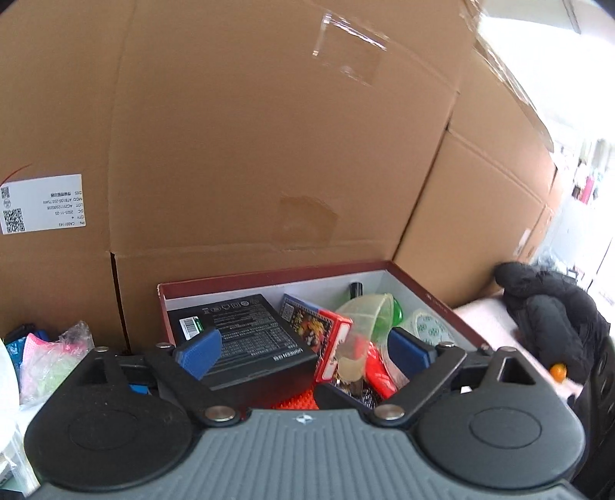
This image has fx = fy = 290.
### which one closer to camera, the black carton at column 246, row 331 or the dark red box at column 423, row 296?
the black carton

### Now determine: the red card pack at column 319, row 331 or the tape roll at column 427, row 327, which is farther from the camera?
the tape roll

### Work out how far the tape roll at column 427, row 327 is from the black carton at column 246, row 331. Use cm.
18.9 cm

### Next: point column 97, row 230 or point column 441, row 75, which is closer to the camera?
point column 97, row 230

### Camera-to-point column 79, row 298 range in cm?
19.2 cm

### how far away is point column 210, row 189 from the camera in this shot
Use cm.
20.7 cm

